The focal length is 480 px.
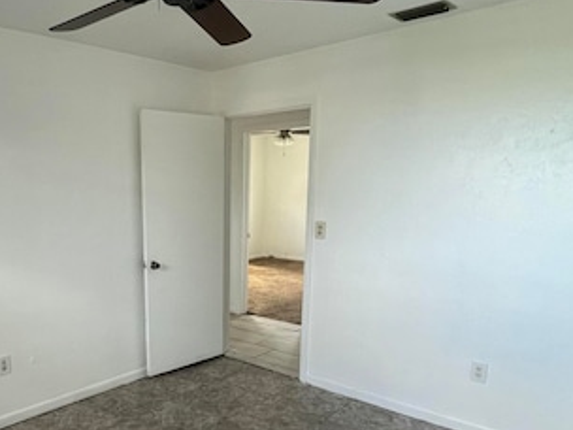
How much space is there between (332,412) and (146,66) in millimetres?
2783

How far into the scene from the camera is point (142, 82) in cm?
356

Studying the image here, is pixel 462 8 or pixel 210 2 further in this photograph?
pixel 462 8

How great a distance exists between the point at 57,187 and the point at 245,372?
2099mm

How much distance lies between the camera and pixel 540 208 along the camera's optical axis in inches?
118

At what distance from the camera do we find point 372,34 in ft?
11.3

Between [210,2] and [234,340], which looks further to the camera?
[234,340]

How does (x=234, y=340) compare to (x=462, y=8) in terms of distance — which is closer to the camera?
(x=462, y=8)

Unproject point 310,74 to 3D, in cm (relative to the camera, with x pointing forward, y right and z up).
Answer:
(369, 10, 95)

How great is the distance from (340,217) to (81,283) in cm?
186

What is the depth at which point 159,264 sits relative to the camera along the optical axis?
3593 millimetres

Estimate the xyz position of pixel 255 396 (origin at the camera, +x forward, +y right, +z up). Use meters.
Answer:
(3.41, -0.23, -1.32)

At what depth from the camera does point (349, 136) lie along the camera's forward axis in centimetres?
354

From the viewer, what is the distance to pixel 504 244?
3095mm

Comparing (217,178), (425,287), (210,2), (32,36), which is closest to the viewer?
(210,2)

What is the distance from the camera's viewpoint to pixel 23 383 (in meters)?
2.72

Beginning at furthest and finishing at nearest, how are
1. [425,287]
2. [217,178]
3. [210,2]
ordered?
[217,178], [425,287], [210,2]

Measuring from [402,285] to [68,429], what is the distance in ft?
7.68

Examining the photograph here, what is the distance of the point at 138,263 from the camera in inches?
139

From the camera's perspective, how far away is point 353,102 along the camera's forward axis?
352cm

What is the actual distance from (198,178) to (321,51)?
4.04ft

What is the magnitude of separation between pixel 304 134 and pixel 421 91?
631cm

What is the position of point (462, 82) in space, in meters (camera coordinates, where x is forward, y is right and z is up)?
(3.20, 0.92, 0.71)
